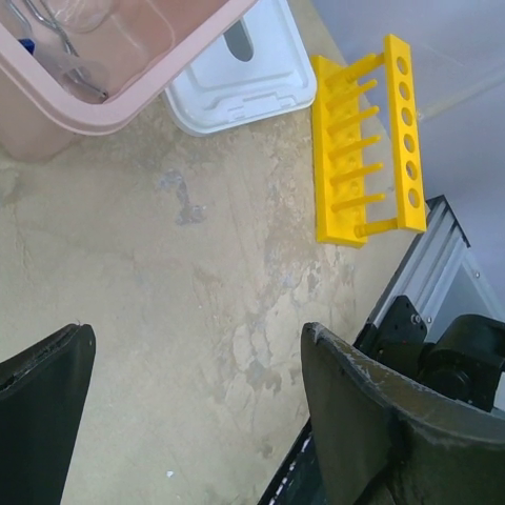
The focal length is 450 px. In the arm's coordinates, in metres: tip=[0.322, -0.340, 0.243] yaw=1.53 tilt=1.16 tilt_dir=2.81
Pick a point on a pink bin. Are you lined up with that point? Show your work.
Pink bin: pixel (152, 34)
Spot straight below the gripper: (34, 351)
Error right in the image ≈ 0.066 m
Error up in the image ≈ 0.281 m
Image right, in the arm's axes = (cos(yaw), sin(yaw)) = (cos(1.53), sin(1.53)) = (0.041, 0.999)
Image up, in the arm's axes = (-sin(yaw), cos(yaw)) = (-0.999, 0.041)
Move = error right × image right + error up × image up = 0.066 × (0.041, 0.999) + 0.281 × (-0.999, 0.041) = (-0.278, 0.077) m
New position = tip + move = (0.322, -0.340) + (-0.278, 0.077) = (0.044, -0.263) m
Length of the move = √((-0.278)² + 0.077²) = 0.288 m
Lined up (within 0.02 m)? 0.288 ≥ 0.02, so no
